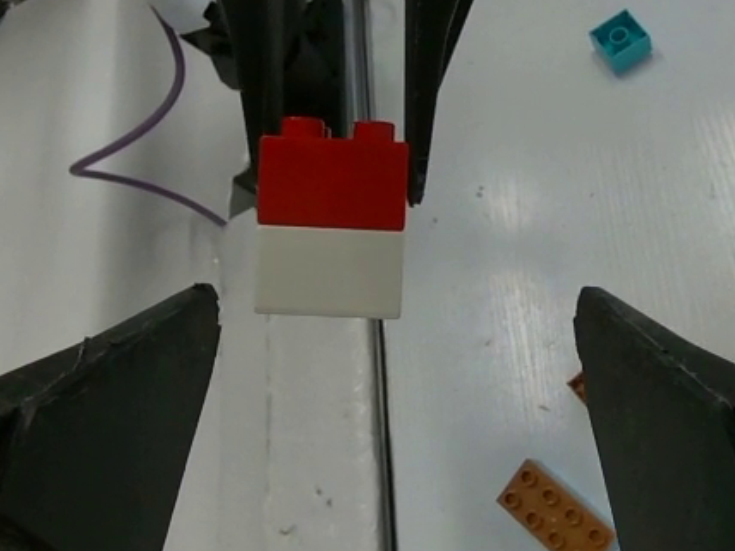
Along the image's vertical axis, the red brick at column 332, row 177 is displaced from the white brick at column 328, row 272 in this direction: up.
For the red brick at column 332, row 177 to get to the teal brick at column 619, row 40, it must be dragged across the image to the right.
Relative to the white brick at column 328, row 272, the gripper is on the right.
For the teal brick at column 619, row 40 versus the red brick at column 332, row 177 in the camera frame, the vertical direction is up.
